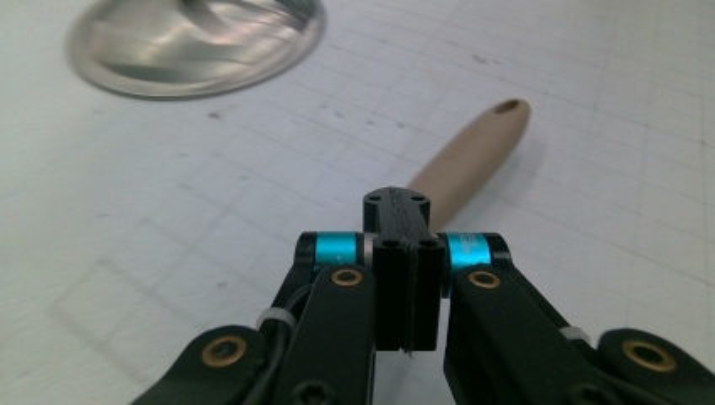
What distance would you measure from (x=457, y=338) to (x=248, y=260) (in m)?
0.09

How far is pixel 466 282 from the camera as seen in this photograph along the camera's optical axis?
0.07 m

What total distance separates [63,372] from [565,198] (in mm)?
186

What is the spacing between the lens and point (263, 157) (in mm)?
160

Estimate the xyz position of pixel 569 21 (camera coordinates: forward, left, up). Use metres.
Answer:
(0.235, -0.137, 0.117)

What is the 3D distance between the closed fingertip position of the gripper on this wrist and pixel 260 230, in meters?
0.05

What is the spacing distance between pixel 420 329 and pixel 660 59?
238 mm

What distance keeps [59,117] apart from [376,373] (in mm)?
185

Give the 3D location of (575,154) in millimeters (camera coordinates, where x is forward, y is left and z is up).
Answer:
(165, -99, 22)

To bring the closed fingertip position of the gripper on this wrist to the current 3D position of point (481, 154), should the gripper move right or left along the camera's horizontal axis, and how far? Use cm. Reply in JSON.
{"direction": "right", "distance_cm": 3.6}

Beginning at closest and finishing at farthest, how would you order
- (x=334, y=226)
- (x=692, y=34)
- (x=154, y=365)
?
(x=154, y=365) < (x=334, y=226) < (x=692, y=34)

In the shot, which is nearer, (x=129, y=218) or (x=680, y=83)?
(x=129, y=218)

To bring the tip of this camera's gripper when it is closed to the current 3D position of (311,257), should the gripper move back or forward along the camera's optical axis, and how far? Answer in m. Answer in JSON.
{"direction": "back", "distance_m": 0.033}

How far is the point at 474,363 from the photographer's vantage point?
0.06 meters

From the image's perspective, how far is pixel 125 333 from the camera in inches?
4.53

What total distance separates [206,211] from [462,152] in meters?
0.10

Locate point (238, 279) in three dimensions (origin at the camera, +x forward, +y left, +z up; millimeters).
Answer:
(127, 41, -27)

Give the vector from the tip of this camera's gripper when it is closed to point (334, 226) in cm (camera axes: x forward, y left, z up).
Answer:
(2.6, 1.8, -0.2)

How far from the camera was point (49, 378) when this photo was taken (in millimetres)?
107

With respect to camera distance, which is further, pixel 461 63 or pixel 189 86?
pixel 461 63

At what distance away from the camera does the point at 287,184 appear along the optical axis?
151 millimetres

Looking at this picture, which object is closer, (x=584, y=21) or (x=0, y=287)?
(x=0, y=287)

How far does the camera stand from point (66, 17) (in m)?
0.23

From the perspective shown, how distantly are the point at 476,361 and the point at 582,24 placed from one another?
25.4 cm

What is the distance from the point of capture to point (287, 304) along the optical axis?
2.74 inches

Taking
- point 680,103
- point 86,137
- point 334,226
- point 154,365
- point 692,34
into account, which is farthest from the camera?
point 692,34

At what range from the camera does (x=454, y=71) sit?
0.20 m
